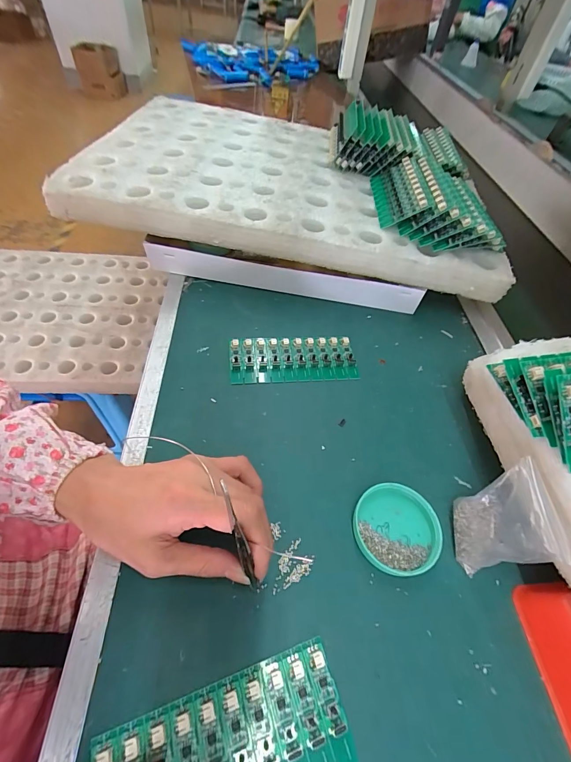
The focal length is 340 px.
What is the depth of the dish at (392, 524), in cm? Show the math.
Opposite edges: (398, 483), (398, 577)
Physical span ≈ 7.5 cm
Span in the image = 577 − 483 = 94 px
Depth = focal length × physical span / span in the image = 340 × 7.5 / 94 = 27.1 cm
